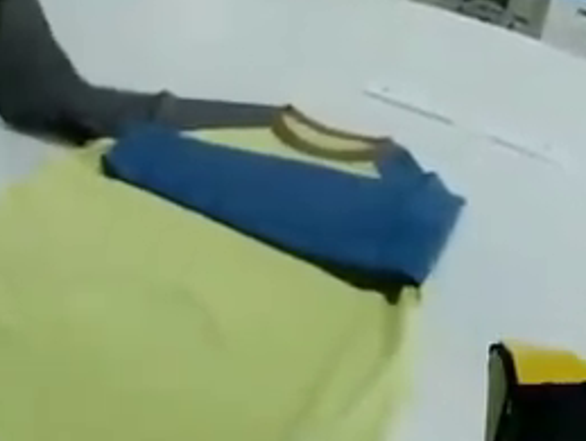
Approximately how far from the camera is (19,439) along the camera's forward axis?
21.4 cm

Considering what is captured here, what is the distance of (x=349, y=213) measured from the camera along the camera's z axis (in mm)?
404

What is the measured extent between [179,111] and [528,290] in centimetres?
38.8

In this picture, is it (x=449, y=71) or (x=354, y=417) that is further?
(x=449, y=71)

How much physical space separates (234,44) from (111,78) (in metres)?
0.215

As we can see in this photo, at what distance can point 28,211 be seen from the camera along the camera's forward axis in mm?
353

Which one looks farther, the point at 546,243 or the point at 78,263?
the point at 546,243

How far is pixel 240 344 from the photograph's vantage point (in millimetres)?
296

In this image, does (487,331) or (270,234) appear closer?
(487,331)

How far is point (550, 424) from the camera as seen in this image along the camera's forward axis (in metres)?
0.080

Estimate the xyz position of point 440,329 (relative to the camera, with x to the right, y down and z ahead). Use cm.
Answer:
(10.7, 7.9, 32.9)

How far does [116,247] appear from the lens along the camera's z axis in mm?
343

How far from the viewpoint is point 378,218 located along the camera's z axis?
15.81 inches

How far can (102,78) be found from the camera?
0.558 meters

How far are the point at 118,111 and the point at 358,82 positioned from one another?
12.74 inches

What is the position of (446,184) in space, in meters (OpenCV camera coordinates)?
(0.157, -0.032, 0.470)

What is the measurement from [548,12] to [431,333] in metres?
2.250
